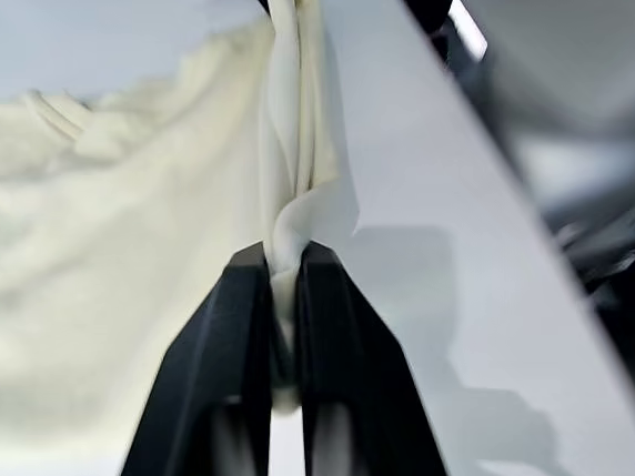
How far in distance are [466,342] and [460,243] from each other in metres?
0.043

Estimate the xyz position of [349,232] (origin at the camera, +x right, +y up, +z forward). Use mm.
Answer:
(14, 3, 151)

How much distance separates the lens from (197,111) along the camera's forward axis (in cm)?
19.7

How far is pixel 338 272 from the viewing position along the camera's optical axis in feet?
0.240

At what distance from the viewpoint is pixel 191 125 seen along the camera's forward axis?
19.3cm

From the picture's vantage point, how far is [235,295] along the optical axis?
0.067 m

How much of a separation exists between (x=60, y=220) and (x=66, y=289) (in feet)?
0.138

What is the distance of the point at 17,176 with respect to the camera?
0.201 m

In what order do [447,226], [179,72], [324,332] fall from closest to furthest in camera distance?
[324,332]
[447,226]
[179,72]

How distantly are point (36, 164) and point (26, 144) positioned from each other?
22mm

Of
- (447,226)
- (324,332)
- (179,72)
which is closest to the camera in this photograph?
(324,332)

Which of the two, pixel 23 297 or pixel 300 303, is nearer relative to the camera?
pixel 300 303

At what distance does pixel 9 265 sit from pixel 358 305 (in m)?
0.204

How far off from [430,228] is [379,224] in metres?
0.023

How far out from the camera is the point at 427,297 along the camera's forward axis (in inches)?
5.40

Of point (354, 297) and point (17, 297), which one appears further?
point (17, 297)

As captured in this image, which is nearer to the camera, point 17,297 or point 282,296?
point 282,296

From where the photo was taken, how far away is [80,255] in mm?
174

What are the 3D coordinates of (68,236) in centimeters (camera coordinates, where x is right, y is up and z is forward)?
(-13.4, 0.1, 17.8)

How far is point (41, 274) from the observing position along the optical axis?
17.1 cm

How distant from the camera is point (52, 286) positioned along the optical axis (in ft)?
0.548

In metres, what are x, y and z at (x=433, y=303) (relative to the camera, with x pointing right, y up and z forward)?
(0.047, -0.026, 0.136)

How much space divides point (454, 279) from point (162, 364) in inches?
4.56
